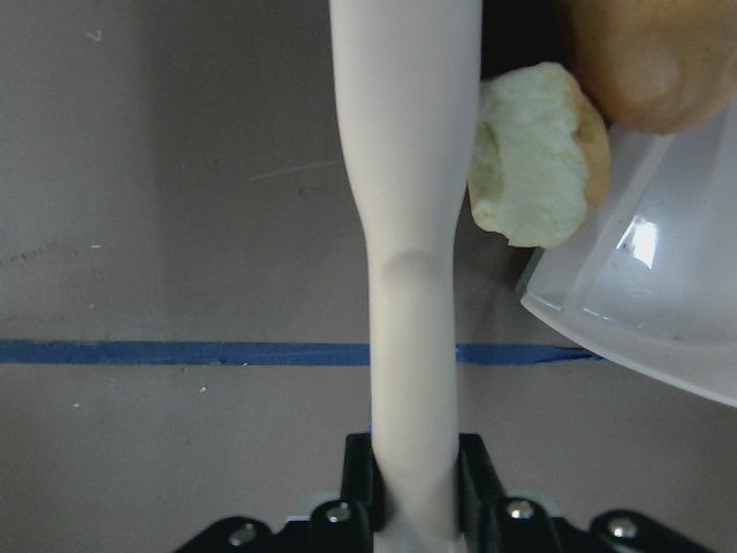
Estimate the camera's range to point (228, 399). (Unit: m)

0.22

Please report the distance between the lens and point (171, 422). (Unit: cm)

22

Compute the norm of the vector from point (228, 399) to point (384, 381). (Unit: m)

0.11

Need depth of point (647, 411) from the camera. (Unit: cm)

25

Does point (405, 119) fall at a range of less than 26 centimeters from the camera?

Yes

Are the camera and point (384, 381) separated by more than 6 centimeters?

Yes

